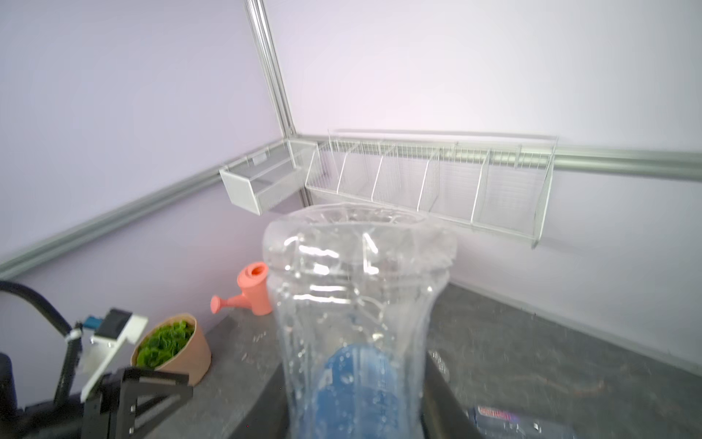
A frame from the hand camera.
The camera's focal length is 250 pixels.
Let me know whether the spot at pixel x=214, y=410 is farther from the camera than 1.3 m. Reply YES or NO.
NO
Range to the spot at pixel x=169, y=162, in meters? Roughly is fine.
Maybe 0.63 m.
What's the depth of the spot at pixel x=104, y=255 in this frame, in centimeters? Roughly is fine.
Looks like 55 cm.
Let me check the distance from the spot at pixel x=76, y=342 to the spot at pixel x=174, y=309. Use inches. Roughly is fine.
Looks like 18 in.
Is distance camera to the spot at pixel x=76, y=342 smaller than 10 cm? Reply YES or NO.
NO
